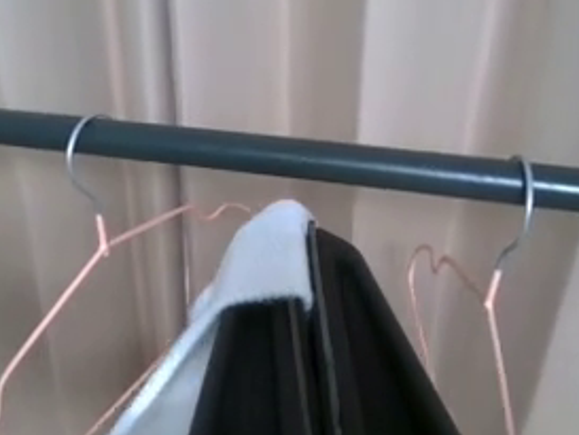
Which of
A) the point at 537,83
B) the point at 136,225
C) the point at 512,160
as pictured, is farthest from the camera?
the point at 136,225

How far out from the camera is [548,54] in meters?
0.64

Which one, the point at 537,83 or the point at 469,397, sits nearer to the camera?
the point at 537,83

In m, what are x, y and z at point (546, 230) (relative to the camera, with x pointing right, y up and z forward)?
(0.254, -0.014, 0.706)

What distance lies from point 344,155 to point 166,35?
361mm

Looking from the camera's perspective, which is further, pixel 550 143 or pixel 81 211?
pixel 81 211

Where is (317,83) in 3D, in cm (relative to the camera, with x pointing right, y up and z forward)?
(2.6, 13.2, 70.7)

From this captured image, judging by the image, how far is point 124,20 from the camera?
0.73m

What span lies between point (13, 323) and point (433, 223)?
607mm

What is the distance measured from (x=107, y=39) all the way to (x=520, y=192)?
518 mm

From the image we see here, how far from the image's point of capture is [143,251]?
2.684ft

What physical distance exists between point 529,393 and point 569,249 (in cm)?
18.8

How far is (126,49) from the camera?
741 mm

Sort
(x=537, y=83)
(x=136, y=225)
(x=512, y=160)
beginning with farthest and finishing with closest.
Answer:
(x=136, y=225) > (x=537, y=83) > (x=512, y=160)

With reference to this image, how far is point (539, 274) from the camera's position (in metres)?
0.73

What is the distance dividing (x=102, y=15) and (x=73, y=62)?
63mm

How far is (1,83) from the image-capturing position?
773 millimetres

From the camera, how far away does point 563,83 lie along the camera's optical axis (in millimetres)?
645

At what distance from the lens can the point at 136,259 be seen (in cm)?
84.8

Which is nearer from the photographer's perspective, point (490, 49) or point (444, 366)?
point (490, 49)

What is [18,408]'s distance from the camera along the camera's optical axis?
1.04m

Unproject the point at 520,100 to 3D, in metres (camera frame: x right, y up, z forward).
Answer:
(0.214, 0.107, 0.669)

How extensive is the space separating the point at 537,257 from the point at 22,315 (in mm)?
679
